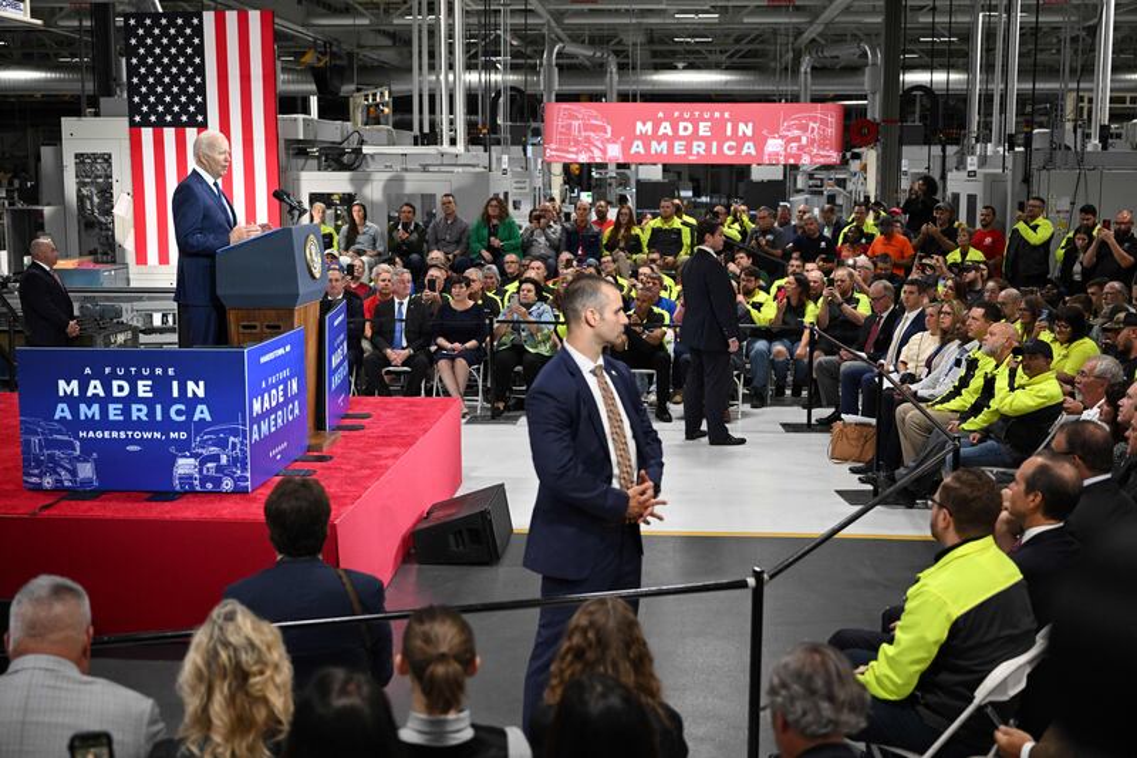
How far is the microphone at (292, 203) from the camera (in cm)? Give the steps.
Edges: (276, 189), (303, 215)
Actual size across the view ≈ 21.1 cm
Size in the image = √((303 - 276)² + (215 - 189)²) = 37 px
Focal length ≈ 1340 px
Depth = focal length · actual size / size in the image = 1340 · 21.1 / 37 = 764.2 cm
